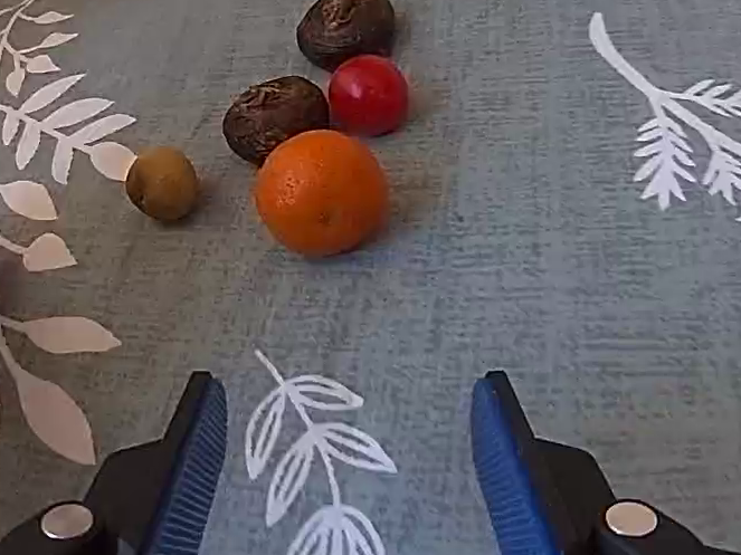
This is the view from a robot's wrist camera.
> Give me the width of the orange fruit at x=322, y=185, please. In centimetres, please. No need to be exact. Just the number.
4
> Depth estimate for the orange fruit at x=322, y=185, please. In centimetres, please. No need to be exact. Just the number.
20
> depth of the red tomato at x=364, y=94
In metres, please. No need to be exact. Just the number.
0.24
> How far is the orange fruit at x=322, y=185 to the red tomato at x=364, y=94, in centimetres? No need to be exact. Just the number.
6
